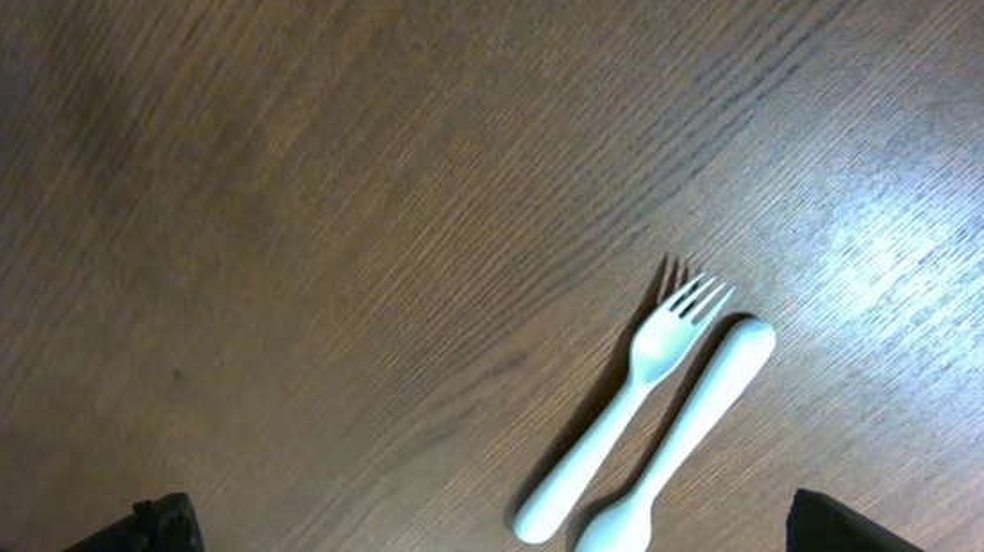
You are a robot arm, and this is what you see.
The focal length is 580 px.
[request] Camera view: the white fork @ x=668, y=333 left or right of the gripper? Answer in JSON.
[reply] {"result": "right"}
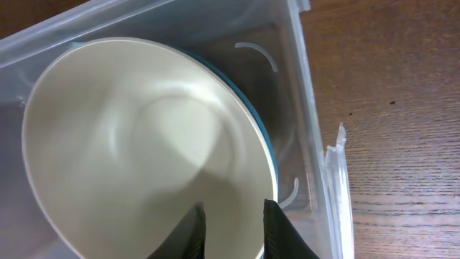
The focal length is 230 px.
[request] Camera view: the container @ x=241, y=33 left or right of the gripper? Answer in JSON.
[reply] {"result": "right"}
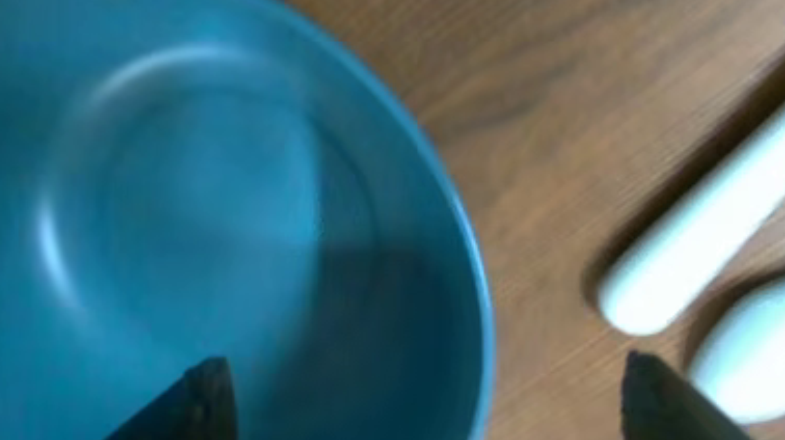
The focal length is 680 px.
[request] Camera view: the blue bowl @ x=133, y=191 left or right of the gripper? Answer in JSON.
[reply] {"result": "left"}
